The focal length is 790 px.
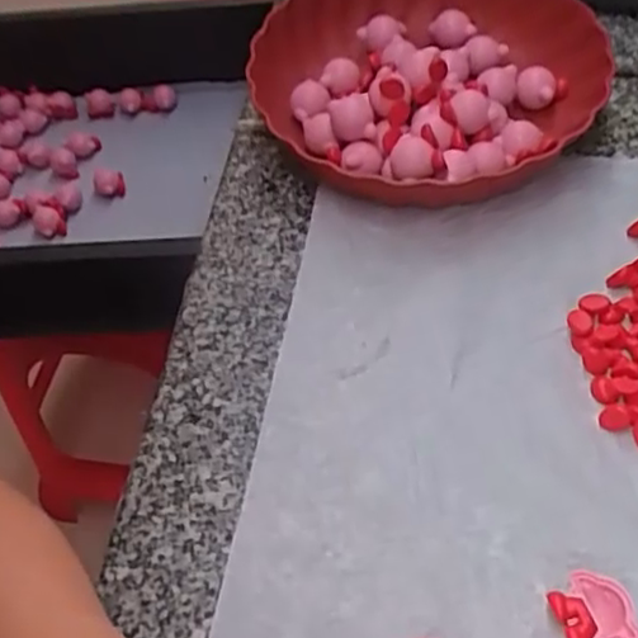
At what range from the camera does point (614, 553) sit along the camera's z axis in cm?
37.3

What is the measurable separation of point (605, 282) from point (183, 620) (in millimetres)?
305

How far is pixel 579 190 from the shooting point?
0.535 meters

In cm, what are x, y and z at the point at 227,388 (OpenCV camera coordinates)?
(-5.2, 4.0, 45.4)

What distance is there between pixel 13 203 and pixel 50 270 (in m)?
0.227

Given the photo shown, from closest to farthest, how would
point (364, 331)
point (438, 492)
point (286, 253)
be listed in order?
1. point (438, 492)
2. point (364, 331)
3. point (286, 253)

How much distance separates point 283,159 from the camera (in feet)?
1.864

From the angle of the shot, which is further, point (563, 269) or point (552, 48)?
point (552, 48)

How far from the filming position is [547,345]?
44.9cm

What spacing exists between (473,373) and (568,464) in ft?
0.231

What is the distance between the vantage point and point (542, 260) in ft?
1.611

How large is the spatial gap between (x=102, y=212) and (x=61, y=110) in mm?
187

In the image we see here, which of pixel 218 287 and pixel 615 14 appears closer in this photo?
pixel 218 287

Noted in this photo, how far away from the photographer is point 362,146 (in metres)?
0.525

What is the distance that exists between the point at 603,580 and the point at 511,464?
0.072m

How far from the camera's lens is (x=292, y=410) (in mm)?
440

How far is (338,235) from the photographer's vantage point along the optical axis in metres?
0.520

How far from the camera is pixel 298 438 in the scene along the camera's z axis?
430 mm

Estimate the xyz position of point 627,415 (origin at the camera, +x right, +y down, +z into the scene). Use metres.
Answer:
(0.161, 0.050, 0.412)

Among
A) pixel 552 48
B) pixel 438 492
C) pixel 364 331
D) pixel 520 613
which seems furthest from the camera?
pixel 552 48

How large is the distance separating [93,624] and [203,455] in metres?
0.147

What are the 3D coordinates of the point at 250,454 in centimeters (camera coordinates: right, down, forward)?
(-3.7, 7.3, 42.6)

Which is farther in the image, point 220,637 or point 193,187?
point 193,187
